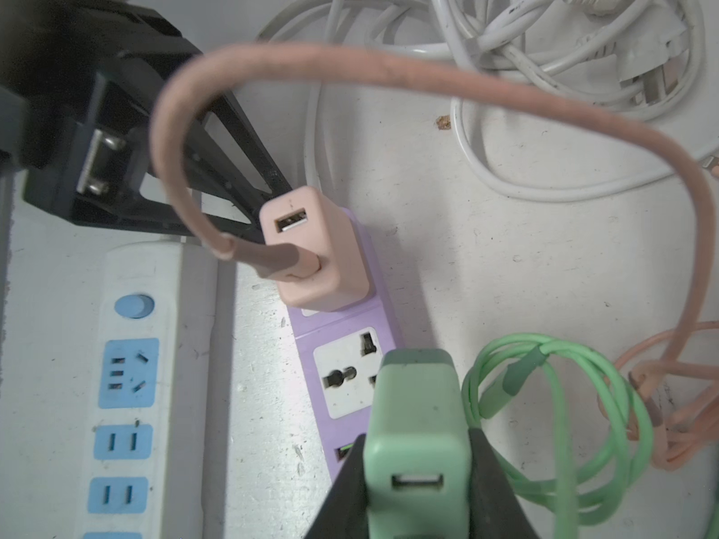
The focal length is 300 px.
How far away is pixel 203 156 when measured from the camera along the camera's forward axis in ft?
0.483

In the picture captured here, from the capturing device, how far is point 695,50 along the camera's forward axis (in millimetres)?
158

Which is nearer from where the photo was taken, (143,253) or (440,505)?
(440,505)

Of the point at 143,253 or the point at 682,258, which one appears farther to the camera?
the point at 143,253

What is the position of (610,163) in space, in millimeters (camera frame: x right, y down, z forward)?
(152, -61, 162)

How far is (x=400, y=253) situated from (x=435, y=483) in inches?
5.14

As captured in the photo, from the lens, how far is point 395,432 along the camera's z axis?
0.228 feet

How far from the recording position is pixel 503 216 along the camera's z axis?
173mm

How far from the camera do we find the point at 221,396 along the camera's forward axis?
198 mm

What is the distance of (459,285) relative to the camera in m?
0.171

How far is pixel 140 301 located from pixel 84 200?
63mm

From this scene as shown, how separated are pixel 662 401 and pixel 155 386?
0.882ft

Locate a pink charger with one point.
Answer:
[311, 251]

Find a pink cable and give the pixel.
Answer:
(413, 79)

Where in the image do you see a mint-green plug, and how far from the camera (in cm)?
[416,420], 7.2 cm

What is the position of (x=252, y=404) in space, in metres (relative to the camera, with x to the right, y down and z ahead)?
(-0.062, 0.078, 0.192)

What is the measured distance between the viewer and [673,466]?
119 millimetres

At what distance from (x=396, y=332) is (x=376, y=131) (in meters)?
0.128

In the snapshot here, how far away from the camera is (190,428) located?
0.598ft

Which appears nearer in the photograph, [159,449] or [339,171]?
[159,449]
